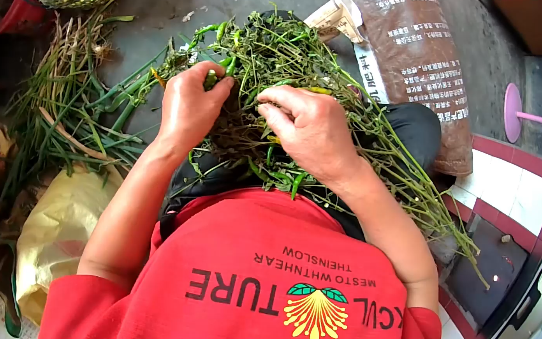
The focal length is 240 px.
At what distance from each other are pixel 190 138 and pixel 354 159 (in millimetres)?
168

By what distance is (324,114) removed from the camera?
206mm

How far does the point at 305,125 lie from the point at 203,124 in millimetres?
106

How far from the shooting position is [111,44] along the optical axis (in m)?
0.60

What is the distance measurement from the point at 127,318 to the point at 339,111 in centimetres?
25.4

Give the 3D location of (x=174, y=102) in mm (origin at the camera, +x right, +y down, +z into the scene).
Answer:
(-98, -71, 228)

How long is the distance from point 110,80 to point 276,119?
0.72 meters

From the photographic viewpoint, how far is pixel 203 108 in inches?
9.23

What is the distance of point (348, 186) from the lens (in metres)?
0.23

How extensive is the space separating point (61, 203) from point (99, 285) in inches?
20.18

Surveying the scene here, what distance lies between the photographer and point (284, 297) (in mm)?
174

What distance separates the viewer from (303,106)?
0.21m

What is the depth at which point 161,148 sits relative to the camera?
8.94 inches

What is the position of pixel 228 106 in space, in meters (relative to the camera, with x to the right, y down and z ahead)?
(-0.053, -0.082, 0.299)

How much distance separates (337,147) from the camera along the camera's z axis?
0.22 meters

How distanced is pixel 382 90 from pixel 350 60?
227 mm

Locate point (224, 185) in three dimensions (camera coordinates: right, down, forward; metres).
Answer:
(-0.066, 0.024, 0.338)

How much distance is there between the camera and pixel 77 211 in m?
0.50
